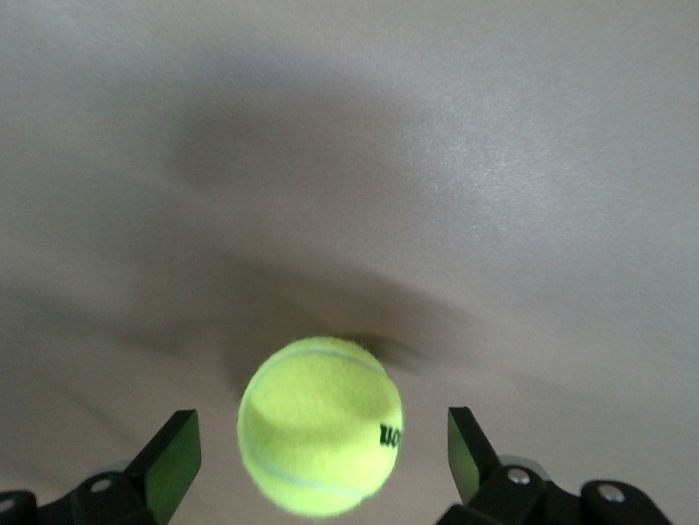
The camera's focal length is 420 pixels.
For a straight-on approach to the yellow-green tennis ball, shift the end effector 0 millimeters left and 10 millimeters up.
